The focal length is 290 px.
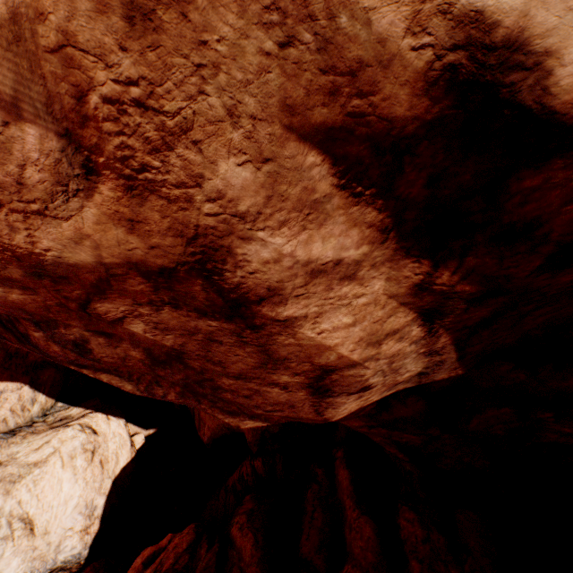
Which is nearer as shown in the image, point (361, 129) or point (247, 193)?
point (361, 129)

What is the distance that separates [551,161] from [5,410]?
13.5 m

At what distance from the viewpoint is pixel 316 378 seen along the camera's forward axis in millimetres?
2986

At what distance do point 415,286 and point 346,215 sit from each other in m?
0.93

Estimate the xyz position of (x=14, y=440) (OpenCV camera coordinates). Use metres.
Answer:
(-8.22, 4.67, 8.67)

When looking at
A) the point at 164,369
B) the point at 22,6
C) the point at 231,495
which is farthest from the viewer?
the point at 231,495

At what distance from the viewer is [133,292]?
7.02 ft

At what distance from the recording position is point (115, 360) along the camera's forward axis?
3.33m

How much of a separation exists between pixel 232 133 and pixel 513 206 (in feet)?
5.24

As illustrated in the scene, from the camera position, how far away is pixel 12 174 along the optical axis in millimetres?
1444

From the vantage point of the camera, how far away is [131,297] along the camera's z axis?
2211 millimetres

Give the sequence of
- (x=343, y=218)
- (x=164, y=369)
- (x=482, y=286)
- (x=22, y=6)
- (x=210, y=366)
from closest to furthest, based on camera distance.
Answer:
(x=22, y=6) < (x=343, y=218) < (x=482, y=286) < (x=210, y=366) < (x=164, y=369)

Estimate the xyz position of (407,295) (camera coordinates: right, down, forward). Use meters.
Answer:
(0.99, 0.08, 2.34)

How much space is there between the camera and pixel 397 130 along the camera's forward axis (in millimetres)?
1386

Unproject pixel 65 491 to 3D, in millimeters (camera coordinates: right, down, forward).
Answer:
(-6512, 6036, 8453)

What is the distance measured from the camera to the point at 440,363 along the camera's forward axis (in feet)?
11.2

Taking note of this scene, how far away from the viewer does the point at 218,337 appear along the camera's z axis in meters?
2.58

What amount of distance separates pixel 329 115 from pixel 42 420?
13.6 meters

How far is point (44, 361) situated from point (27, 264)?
38.6 ft

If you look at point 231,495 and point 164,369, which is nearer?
point 164,369

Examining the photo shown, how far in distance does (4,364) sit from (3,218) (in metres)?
11.1

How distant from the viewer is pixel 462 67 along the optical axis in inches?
46.9

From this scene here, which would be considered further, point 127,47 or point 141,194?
point 141,194
